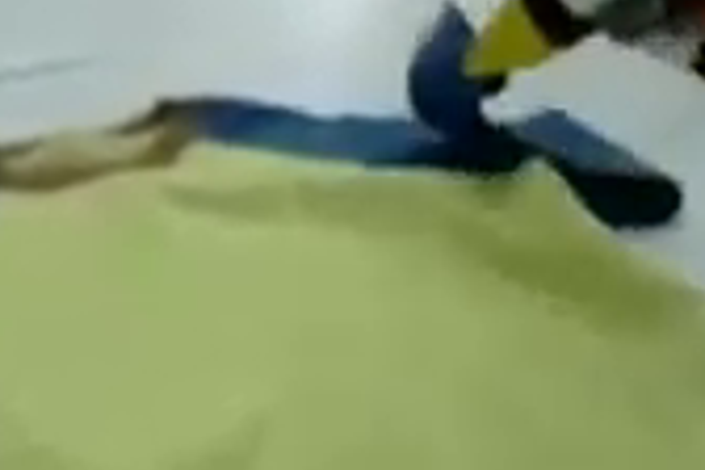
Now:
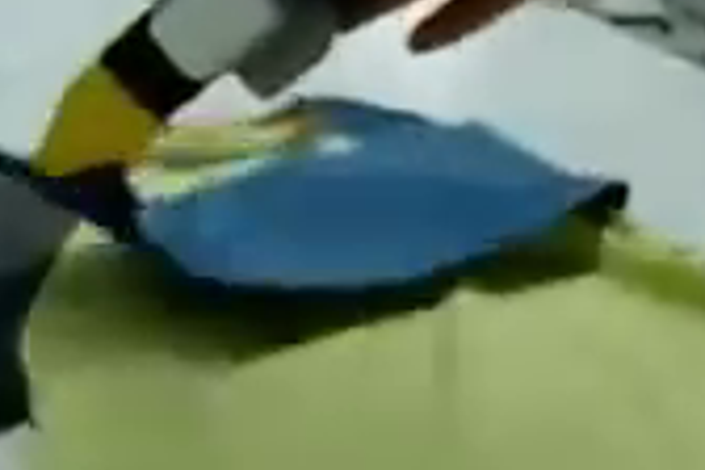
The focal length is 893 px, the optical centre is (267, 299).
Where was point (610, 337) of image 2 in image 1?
[494, 337]
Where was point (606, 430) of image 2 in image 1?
[484, 442]
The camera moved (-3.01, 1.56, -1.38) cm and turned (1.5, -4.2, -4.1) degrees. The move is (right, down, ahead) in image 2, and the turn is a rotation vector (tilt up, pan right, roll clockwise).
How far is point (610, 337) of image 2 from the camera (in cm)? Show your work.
Match in image 1: (494, 337)
Lens distortion: too large to triangulate
Depth by eye ≈ 35.3 cm
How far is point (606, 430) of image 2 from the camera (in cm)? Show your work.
Match in image 1: (484, 442)
Lens distortion: too large to triangulate
Depth by eye ≈ 30.3 cm
